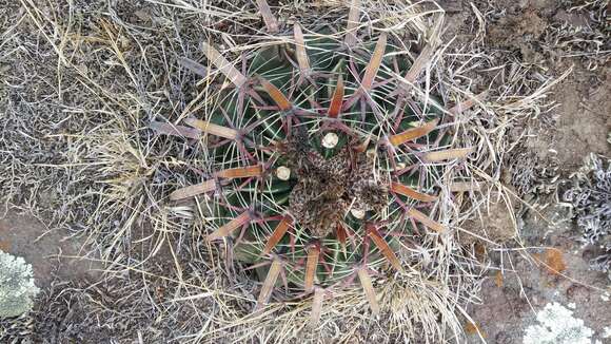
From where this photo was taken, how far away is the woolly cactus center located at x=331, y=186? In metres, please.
0.646 m from the camera.
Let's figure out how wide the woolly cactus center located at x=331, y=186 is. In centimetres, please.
That'd be about 7.3 cm.
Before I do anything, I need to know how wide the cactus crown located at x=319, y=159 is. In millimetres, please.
Best guess: 218 mm.
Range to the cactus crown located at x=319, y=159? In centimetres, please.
Approximately 65.6 cm.
